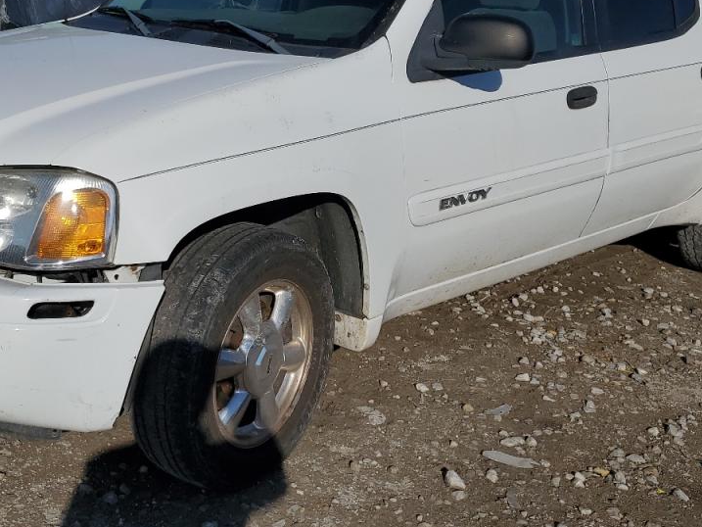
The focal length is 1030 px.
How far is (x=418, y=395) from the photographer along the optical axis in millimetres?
3928

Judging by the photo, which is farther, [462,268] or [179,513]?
[462,268]

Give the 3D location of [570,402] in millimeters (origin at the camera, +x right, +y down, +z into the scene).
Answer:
(822, 518, 4008)

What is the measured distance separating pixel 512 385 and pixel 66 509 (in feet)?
6.00

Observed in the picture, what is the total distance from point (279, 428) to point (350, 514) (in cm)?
35

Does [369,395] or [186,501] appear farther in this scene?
[369,395]

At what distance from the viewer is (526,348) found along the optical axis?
4446 mm

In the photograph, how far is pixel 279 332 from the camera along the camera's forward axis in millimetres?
3184

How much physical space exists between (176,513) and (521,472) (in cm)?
114

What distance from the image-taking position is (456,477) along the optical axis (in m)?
3.38

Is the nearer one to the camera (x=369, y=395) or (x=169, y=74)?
(x=169, y=74)

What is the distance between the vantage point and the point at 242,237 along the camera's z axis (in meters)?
2.91

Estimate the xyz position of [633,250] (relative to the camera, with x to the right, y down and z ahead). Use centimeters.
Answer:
(156, -8, 585)

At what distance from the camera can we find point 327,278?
3218 mm

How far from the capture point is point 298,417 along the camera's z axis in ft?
10.9

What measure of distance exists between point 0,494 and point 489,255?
6.26ft

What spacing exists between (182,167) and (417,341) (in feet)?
6.32

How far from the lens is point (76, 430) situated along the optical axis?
107 inches

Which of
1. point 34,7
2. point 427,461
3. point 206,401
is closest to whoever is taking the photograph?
point 206,401

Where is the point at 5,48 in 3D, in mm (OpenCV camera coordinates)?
(-1240, -770, 3560)

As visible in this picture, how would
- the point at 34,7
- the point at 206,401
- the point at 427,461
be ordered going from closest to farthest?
the point at 206,401
the point at 427,461
the point at 34,7

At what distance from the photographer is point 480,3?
12.1 feet

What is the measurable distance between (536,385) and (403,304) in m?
0.79
